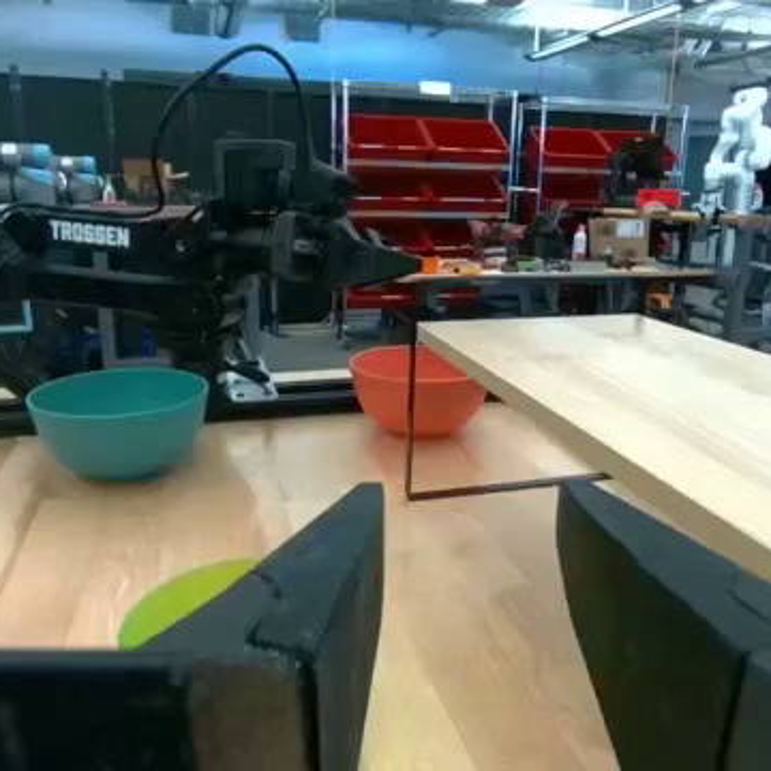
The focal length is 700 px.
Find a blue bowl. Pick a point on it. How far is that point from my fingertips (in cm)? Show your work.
Where the fingertips would meet: at (464, 512), depth: about 10.9 cm
Blue bowl: at (148, 427), depth: about 56.3 cm
Ahead = object depth - fingertip depth = 56.3 - 10.9 = 45.4 cm
Right of the fingertips: about -21.1 cm
Down from the fingertips: about 0.9 cm
Straight-line distance = sqrt(ahead^2 + right^2 + down^2) = sqrt(45.4^2 + (-21.1)^2 + 0.9^2) = 50.1 cm
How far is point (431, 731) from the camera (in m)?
0.329
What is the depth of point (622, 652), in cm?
8.2
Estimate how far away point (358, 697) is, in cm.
8.2
